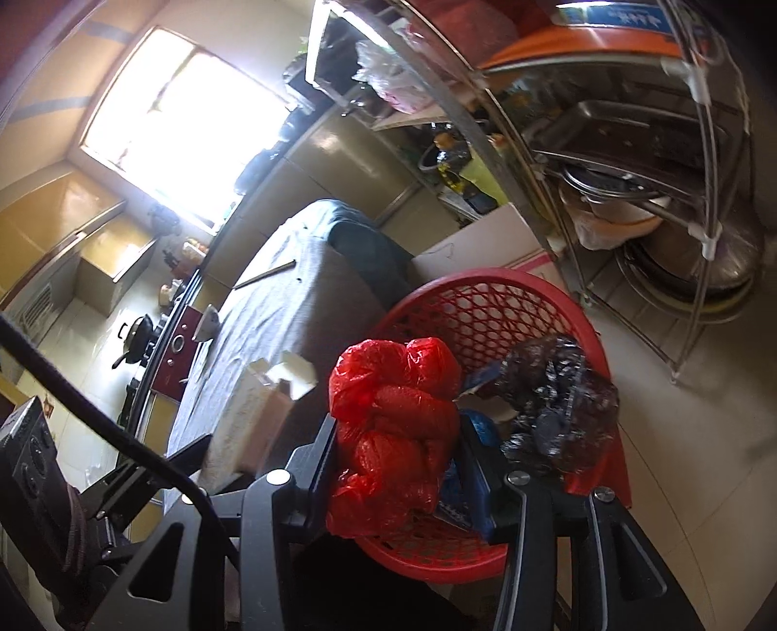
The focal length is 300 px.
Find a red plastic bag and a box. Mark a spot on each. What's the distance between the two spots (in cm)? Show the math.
Red plastic bag: pixel (395, 412), depth ~ 9.6 cm
Box: pixel (500, 240), depth ~ 40.7 cm
Offset in the image plane ~ 23.7 cm
Depth offset = 40.7 - 9.6 = 31.1 cm
Distance = sqrt(offset in the image plane**2 + depth offset**2) = sqrt(23.7**2 + 31.1**2) = 39.1 cm
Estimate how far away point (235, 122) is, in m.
1.469
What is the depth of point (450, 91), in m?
0.323
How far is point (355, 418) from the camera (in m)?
0.101
